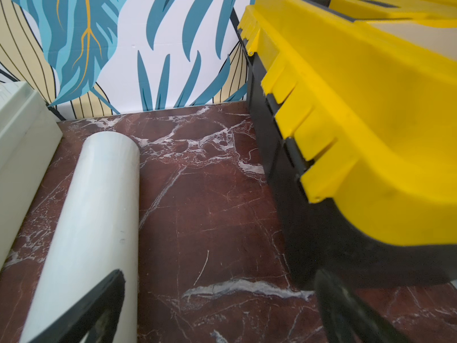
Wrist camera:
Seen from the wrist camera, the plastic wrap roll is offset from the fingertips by 4 inches to the left.
